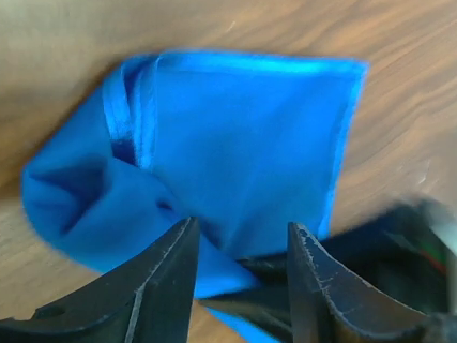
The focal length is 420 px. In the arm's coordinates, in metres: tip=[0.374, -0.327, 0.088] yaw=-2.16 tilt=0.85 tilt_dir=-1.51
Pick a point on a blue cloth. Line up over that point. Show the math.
Blue cloth: at (228, 139)
Spot straight below the gripper: (153, 176)
Gap right in the picture ≈ 0.050 m
Gap up in the picture ≈ 0.004 m
Picture right, in the arm's axes = (cos(yaw), sin(yaw)) = (cos(-2.16), sin(-2.16)) = (-0.556, -0.831)
Picture up, in the arm's axes = (-sin(yaw), cos(yaw)) = (0.831, -0.556)
Move = gap right * picture right + gap up * picture up = 0.050 * (-0.556, -0.831) + 0.004 * (0.831, -0.556) = (-0.024, -0.044) m
New position = tip + move = (0.374, -0.327) + (-0.024, -0.044) = (0.350, -0.371) m
Distance to move = sqrt((-0.024)^2 + (-0.044)^2) = 0.050 m
Lined up to begin with (within 0.02 m)? 0.050 >= 0.02, so no
